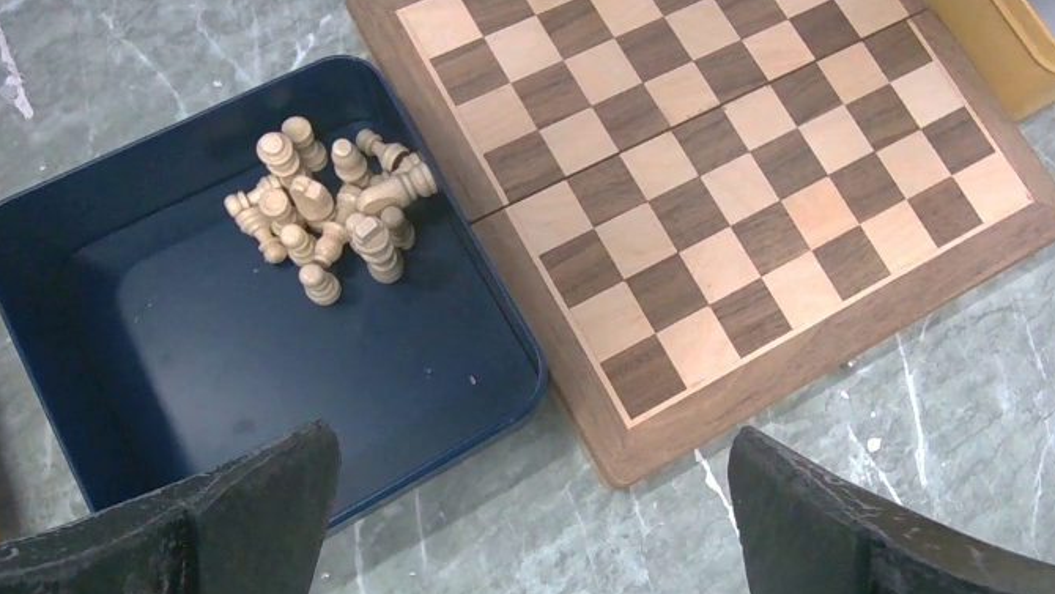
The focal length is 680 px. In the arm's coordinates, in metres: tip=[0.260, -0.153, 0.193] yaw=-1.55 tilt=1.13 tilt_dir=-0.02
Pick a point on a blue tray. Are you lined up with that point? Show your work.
Blue tray: at (208, 364)
Going straight down, the gripper lands at: (512, 479)
Offset right in the image: about -0.149 m
Offset up in the image: about 0.051 m
Image right, in the arm's axes = (cos(yaw), sin(yaw)) = (cos(-1.55), sin(-1.55)) = (0.021, -1.000)
Image up, in the arm's axes = (-sin(yaw), cos(yaw)) = (1.000, 0.021)
Move = offset right * image right + offset up * image up = -0.149 * (0.021, -1.000) + 0.051 * (1.000, 0.021) = (0.048, 0.150) m
New position = tip + move = (0.260, -0.153) + (0.048, 0.150) = (0.308, -0.003) m
Length of the move = sqrt(0.048^2 + 0.150^2) = 0.157 m
Lined up (within 0.02 m)? 0.157 >= 0.02, so no
